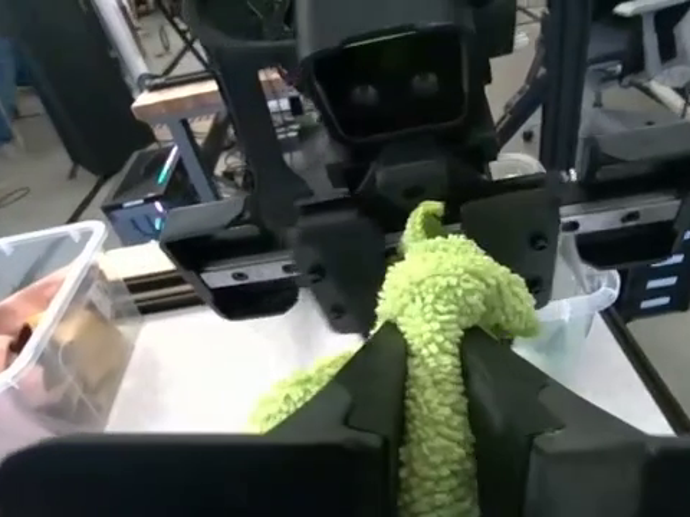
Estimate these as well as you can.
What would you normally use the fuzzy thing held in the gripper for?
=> Wiping or drying things
Estimate the distance between the camera and the surface at (151,348).
=> The surface at (151,348) sits about 637 millimeters away.
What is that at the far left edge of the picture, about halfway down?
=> It's a clear plastic bin with some items inside.
What depth would a depth sensor at the camera report for the surface at (456,233)?
=> Its depth is about 156 millimeters.
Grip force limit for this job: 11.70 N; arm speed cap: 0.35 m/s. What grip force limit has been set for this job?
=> The grip force limit is set to 11.70 N.
How far away from the viewer does the green towel at (431,376) sit?
=> Close to 84 millimeters.
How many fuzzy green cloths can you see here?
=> One
